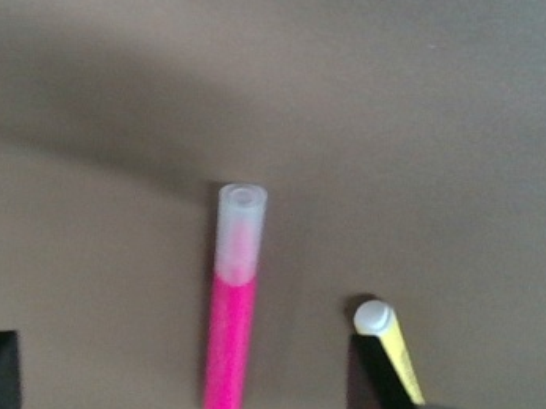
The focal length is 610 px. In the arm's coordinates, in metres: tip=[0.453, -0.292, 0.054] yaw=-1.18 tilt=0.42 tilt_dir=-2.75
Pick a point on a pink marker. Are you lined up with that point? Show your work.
Pink marker: at (243, 202)
Where the gripper would land: (191, 227)
Error right in the picture ≈ 0.019 m
Error up in the picture ≈ 0.014 m
Picture right, in the arm's axes = (cos(yaw), sin(yaw)) = (cos(-1.18), sin(-1.18)) = (0.381, -0.925)
Picture up, in the arm's axes = (-sin(yaw), cos(yaw)) = (0.925, 0.381)
Move = error right * picture right + error up * picture up = 0.019 * (0.381, -0.925) + 0.014 * (0.925, 0.381) = (0.020, -0.012) m
New position = tip + move = (0.453, -0.292) + (0.020, -0.012) = (0.473, -0.304) m
Length of the move = sqrt(0.020^2 + (-0.012)^2) = 0.023 m
Lined up (within 0.02 m)? 0.023 >= 0.02, so no
